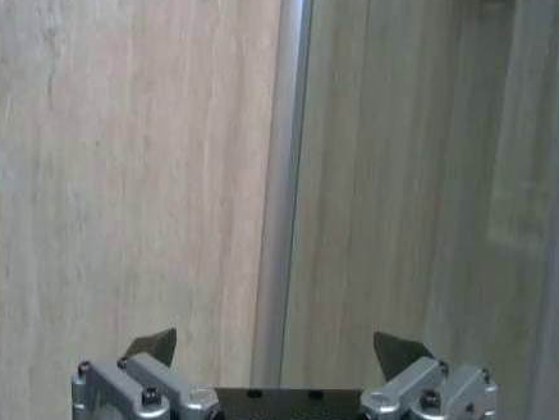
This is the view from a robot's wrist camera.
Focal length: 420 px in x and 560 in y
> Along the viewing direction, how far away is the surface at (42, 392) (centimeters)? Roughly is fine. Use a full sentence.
From the lens, the surface at (42, 392) is about 46 centimeters away.
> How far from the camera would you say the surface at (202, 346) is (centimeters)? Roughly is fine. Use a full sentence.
In camera coordinates, the surface at (202, 346) has a depth of 64 centimeters.
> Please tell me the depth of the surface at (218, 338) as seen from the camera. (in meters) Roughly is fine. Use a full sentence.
The camera is separated from the surface at (218, 338) by 0.66 meters.
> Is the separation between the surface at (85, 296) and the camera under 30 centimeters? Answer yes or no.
No
